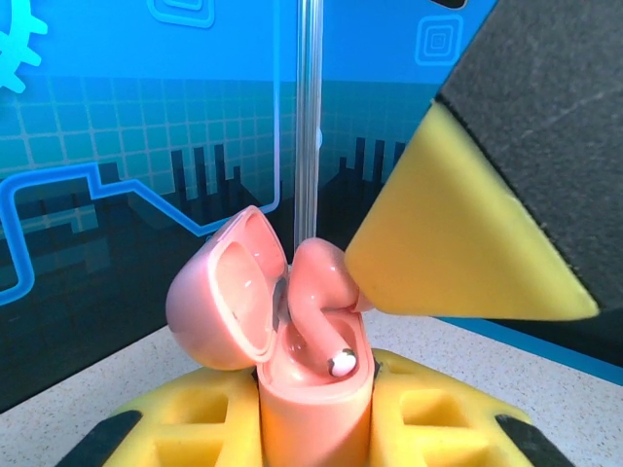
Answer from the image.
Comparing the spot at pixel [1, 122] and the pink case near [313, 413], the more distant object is the spot at pixel [1, 122].
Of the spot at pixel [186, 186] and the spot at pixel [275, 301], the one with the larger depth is the spot at pixel [186, 186].
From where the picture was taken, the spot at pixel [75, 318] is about 0.531 m away.
